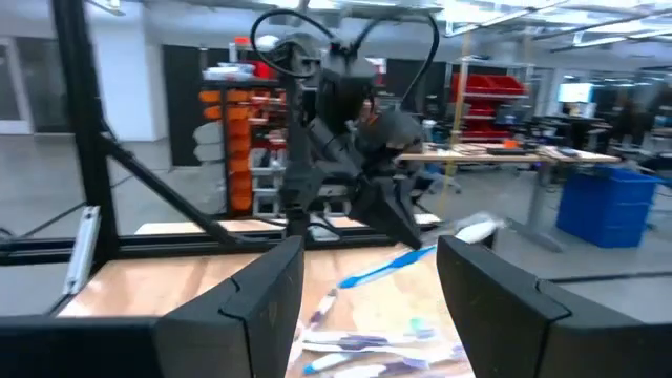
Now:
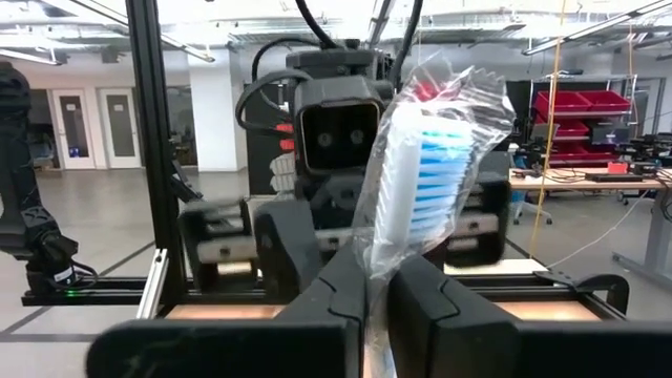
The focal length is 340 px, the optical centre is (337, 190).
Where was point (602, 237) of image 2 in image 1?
[498, 204]
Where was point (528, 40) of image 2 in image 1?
[447, 23]
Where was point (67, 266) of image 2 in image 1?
out of view
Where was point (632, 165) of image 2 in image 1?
[522, 142]
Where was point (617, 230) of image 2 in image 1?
[510, 198]
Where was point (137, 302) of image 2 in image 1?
[66, 260]
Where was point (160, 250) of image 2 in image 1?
[90, 208]
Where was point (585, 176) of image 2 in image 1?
[485, 151]
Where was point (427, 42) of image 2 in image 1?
[358, 16]
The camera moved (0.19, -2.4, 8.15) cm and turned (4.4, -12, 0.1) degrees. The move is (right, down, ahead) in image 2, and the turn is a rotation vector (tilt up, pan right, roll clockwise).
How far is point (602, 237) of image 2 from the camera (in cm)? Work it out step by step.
In image 1: (498, 204)
Lens distortion: small
With the camera's turn undone = (498, 204) rotated by (-4.4, 12, -0.1) degrees = (598, 234)
Shift in x = 598 - 602 = -4 px, too small to triangulate
Depth: about 316.6 cm
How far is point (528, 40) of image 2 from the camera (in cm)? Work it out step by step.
In image 1: (447, 23)
Lens distortion: small
With the camera's turn undone = (447, 23) rotated by (-4.4, 12, -0.1) degrees = (527, 40)
Shift in x = 527 - 528 = -1 px, too small to triangulate
Depth: about 469.8 cm
